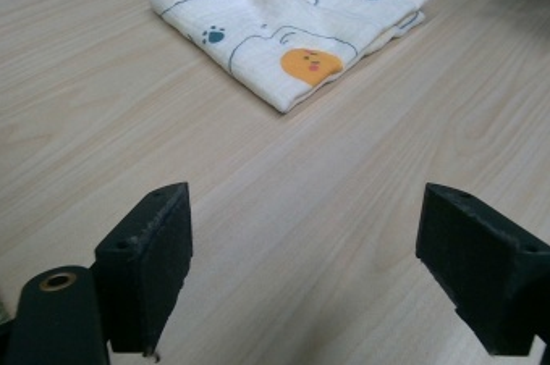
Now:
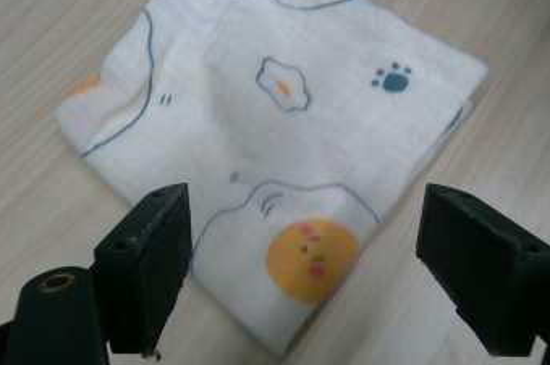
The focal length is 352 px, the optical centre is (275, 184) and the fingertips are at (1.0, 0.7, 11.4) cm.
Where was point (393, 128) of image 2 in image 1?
[370, 13]
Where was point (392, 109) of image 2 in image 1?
[370, 6]
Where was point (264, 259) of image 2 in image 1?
[280, 59]
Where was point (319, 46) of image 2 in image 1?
out of view
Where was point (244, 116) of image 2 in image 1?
out of view
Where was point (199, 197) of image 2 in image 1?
[240, 29]
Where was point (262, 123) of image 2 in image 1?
[286, 2]
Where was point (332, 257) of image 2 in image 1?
[324, 63]
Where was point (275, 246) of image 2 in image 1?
[288, 55]
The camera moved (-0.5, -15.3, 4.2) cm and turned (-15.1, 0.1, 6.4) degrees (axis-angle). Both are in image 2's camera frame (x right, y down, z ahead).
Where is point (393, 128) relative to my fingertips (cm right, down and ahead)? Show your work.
Same point in image 1: (370, 13)
Lens distortion: small
Corrected for the turn = (370, 13) rotated by (15.1, -0.1, -6.4) degrees = (359, -134)
Disparity in y = -134 - 128 = -262 px
Pixels from centre = -134 - 184 = -318 px
Depth = (focal length * move down - pixels from centre * move ahead) / disparity = (352 * (-15.3) - (-318) * 4.2) / (-262) = (-5385.6 - (-1335.6)) / (-262) = -4050 / (-262) = 15.5 cm
Right of the camera = (x - centre x) * depth / focal length = (393 - 275) * 15.5 / 352 = 5.2 cm
Down from the camera = (y - centre y) * depth / focal length = (128 - 184) * 15.5 / 352 = -2.5 cm
From the fingertips = (right, down, depth) - fingertips = (5.2, -2.5, 15.5) - (1.0, 0.7, 11.4) = (4.2, -3.2, 4.1) cm
Between the fingers? no
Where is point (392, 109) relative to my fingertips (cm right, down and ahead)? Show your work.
Same point in image 1: (370, 6)
Lens distortion: small
Corrected for the turn = (370, 6) rotated by (15.1, -0.1, -6.4) degrees = (358, -144)
Disparity in y = -144 - 109 = -253 px
Pixels from centre = -144 - 184 = -328 px
Depth = (focal length * move down - pixels from centre * move ahead) / disparity = (352 * (-15.3) - (-328) * 4.2) / (-253) = (-5385.6 - (-1377.6)) / (-253) = -4008 / (-253) = 15.8 cm
Right of the camera = (x - centre x) * depth / focal length = (392 - 275) * 15.8 / 352 = 5.3 cm
Down from the camera = (y - centre y) * depth / focal length = (109 - 184) * 15.8 / 352 = -3.4 cm
From the fingertips = (right, down, depth) - fingertips = (5.3, -3.4, 15.8) - (1.0, 0.7, 11.4) = (4.3, -4.1, 4.4) cm
Between the fingers? no
